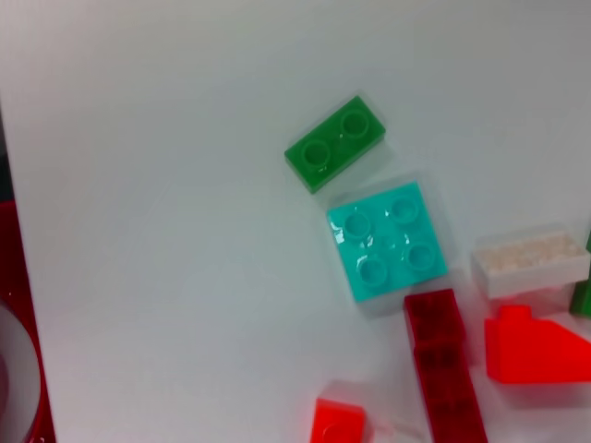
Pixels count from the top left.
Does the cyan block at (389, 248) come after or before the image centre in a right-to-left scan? before
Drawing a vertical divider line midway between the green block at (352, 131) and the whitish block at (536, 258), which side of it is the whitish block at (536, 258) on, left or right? right
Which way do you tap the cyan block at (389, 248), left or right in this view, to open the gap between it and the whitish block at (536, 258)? left
